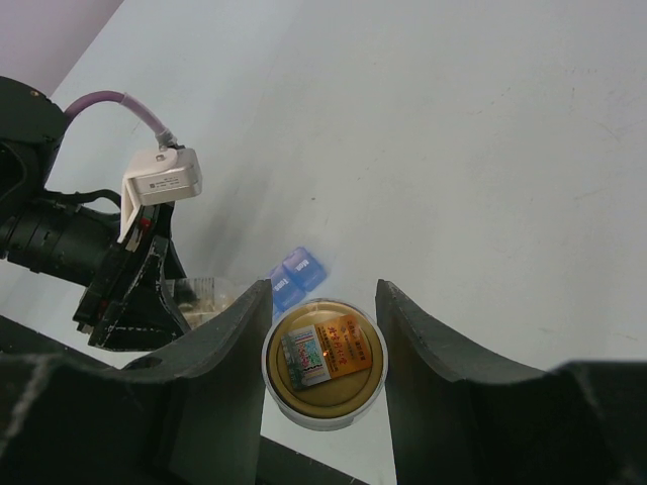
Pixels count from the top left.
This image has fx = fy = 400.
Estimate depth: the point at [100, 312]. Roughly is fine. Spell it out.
Twenty-nine centimetres
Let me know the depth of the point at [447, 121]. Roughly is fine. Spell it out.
Forty-five centimetres
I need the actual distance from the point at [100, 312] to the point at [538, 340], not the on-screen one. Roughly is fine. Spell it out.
Thirty-five centimetres
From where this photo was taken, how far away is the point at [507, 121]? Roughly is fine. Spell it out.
Forty-two centimetres
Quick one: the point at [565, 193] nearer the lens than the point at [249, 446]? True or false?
False
